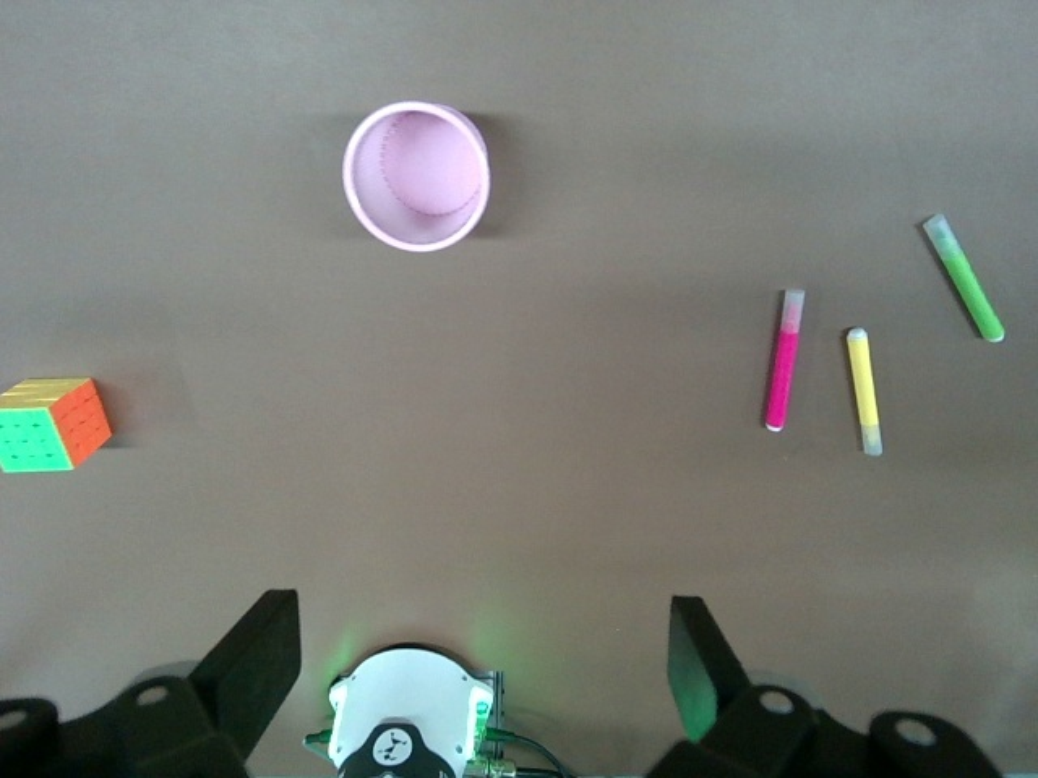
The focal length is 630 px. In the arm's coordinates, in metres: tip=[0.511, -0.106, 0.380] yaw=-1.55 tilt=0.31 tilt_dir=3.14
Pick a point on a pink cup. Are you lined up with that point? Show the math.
Pink cup: at (416, 169)
Going straight down, the gripper lands at: (513, 292)
Error right in the picture ≈ -0.071 m
Error up in the picture ≈ 0.098 m
Picture right, in the arm's axes = (cos(yaw), sin(yaw)) = (cos(-1.55), sin(-1.55)) = (0.021, -1.000)
Picture up, in the arm's axes = (-sin(yaw), cos(yaw)) = (1.000, 0.021)
Move = error right × picture right + error up × picture up = -0.071 × (0.021, -1.000) + 0.098 × (1.000, 0.021) = (0.097, 0.073) m
Target = tip + move = (0.511, -0.106) + (0.097, 0.073) = (0.608, -0.033) m
Distance to move = √(0.097² + 0.073²) = 0.121 m
Lined up (within 0.02 m)? 0.121 ≥ 0.02, so no
